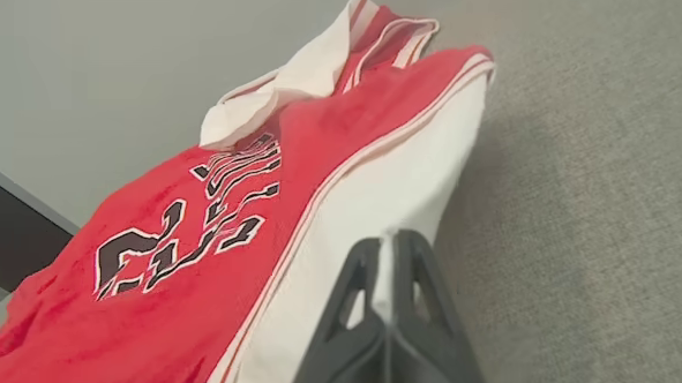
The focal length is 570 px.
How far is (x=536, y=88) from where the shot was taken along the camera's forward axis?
24.2 cm

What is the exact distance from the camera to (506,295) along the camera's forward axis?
17.8cm

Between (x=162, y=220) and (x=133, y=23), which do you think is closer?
(x=162, y=220)

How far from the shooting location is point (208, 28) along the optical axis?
2.329ft

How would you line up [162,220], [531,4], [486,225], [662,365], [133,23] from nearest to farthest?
1. [662,365]
2. [486,225]
3. [531,4]
4. [162,220]
5. [133,23]

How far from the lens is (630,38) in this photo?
227 mm

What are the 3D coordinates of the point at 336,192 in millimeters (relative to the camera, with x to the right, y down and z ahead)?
(-1, 0, 176)

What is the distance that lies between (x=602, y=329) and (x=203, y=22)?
2.128 ft

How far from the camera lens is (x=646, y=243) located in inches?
6.28

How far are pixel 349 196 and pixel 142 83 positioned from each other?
2.192 feet

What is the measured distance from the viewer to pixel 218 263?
27.7 cm

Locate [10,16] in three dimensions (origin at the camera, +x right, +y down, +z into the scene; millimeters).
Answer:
(-396, -211, 712)

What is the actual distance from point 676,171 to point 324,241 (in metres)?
0.111

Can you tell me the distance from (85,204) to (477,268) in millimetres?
849

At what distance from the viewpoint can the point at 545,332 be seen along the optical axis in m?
0.161

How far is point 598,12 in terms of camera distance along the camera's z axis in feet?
0.835

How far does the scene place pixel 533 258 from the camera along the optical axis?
0.592 ft

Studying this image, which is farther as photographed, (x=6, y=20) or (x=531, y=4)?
(x=6, y=20)

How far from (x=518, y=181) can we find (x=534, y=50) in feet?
0.292

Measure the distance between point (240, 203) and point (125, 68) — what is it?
524 millimetres

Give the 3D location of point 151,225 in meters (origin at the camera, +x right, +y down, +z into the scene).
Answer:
(-0.120, 0.022, 0.371)

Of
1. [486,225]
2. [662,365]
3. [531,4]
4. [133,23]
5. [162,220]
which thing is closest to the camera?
[662,365]

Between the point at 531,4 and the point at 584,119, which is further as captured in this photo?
the point at 531,4
